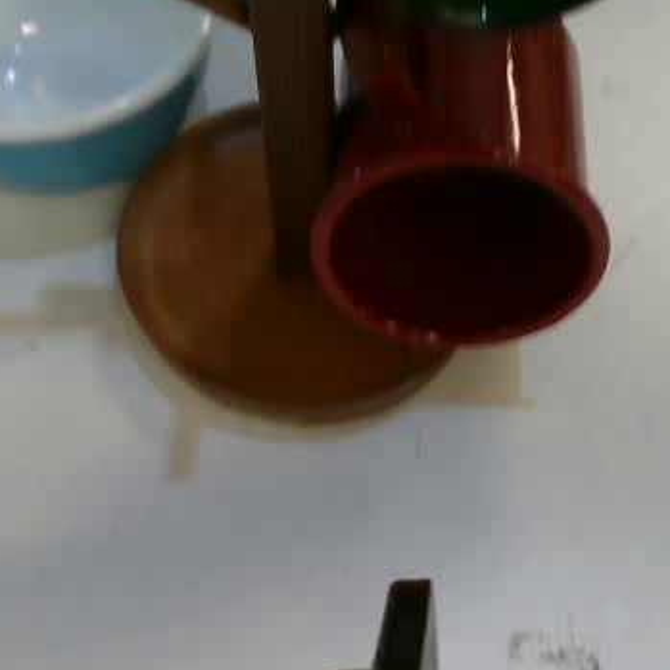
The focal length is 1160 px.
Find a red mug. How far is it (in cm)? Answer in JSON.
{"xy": [461, 231], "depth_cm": 44.3}
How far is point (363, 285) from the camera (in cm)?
40.6
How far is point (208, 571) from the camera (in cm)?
41.7
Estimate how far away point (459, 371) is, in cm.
46.1
